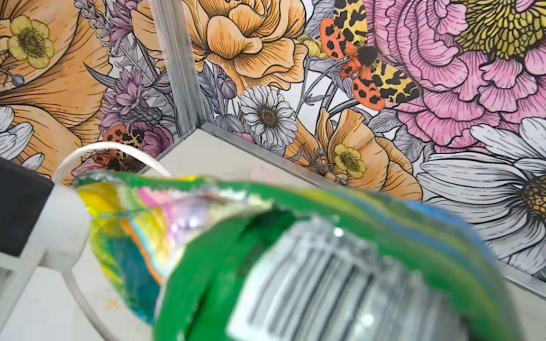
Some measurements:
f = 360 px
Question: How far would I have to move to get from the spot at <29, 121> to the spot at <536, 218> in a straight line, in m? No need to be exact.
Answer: 0.70 metres

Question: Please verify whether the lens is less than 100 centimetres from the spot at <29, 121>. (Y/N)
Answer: Y

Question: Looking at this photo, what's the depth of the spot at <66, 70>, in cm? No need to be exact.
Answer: 53 centimetres

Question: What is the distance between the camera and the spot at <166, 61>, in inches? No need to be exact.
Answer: 27 inches

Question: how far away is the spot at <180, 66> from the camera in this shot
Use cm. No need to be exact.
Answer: 69 centimetres

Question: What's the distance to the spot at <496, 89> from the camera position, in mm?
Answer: 406 millimetres

